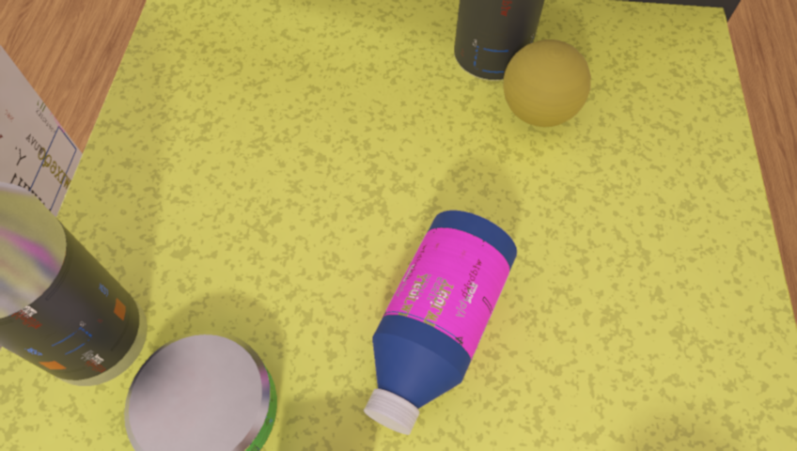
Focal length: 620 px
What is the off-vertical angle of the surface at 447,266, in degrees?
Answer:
approximately 82 degrees
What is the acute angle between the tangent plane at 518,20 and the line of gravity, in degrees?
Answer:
approximately 0 degrees
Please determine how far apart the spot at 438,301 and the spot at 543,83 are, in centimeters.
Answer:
approximately 19.1 centimetres
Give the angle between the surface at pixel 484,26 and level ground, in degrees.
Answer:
approximately 90 degrees
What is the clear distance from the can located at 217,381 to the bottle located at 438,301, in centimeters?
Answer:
approximately 5.6 centimetres
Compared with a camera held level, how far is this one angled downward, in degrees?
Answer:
approximately 61 degrees
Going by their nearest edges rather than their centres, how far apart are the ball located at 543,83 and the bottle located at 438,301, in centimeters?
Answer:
approximately 11.6 centimetres
